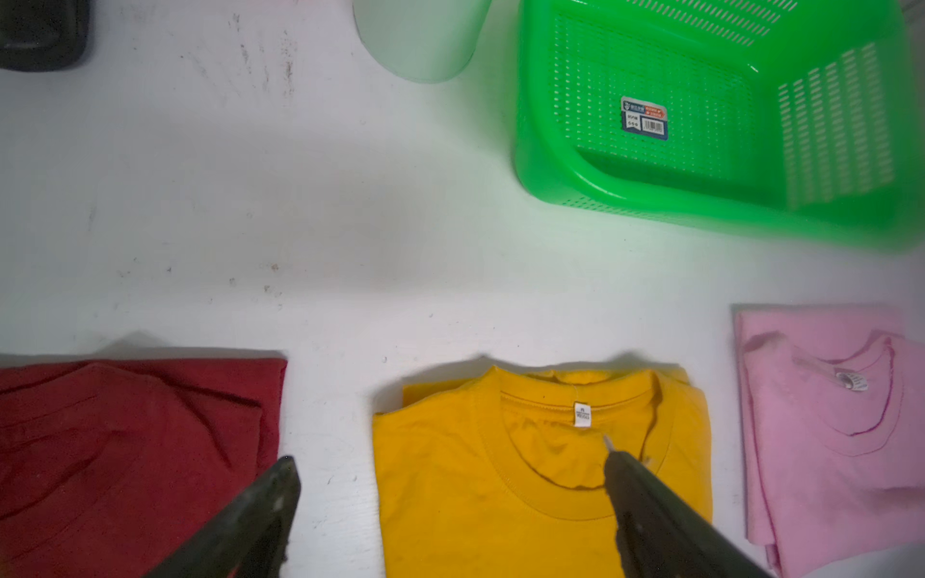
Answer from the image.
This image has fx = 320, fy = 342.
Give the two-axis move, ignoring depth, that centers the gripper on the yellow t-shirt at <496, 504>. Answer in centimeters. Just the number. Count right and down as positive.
2.8, 14.8
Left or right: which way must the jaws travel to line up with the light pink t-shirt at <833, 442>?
right
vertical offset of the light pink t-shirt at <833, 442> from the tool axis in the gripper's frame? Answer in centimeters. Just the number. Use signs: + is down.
18.9
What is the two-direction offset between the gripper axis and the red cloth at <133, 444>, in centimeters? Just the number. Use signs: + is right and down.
-17.8, 6.5
